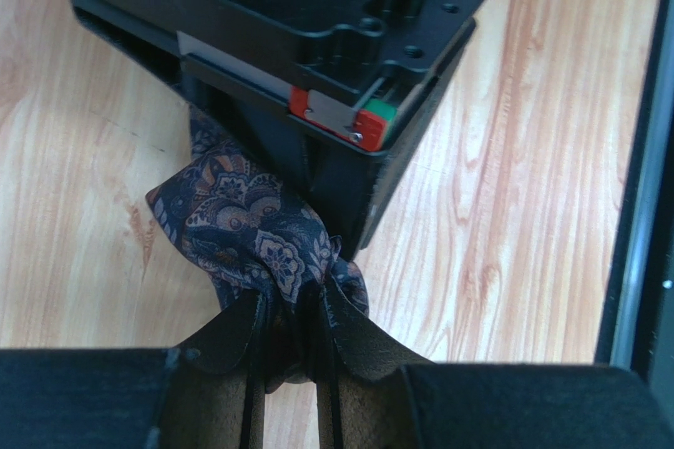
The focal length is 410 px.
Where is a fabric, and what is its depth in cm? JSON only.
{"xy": [239, 223], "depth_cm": 12.8}
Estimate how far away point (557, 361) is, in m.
0.181
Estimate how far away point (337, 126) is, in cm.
8.1
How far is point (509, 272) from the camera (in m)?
0.177
